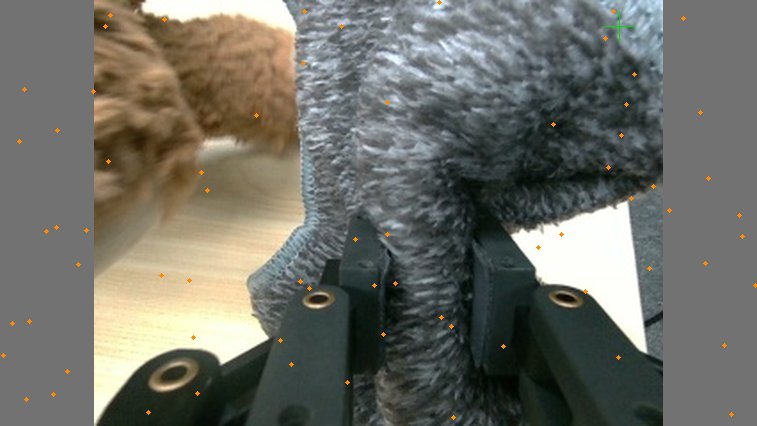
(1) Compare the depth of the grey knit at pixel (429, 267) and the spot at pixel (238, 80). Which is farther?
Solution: The spot at pixel (238, 80) lies farther out.
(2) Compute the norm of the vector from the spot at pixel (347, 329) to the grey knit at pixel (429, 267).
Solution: Roughly 0.025 m.
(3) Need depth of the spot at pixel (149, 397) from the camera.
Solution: That's 0.053 m.
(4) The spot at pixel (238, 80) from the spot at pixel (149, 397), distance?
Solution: Looks like 0.168 m.
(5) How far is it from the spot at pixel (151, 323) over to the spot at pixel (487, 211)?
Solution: My estimate is 0.183 m.
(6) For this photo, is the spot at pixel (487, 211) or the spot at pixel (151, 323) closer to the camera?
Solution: I'd say the spot at pixel (487, 211).
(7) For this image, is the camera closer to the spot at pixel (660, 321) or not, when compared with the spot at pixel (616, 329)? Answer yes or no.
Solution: no
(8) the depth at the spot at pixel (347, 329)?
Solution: 0.063 m from the camera.
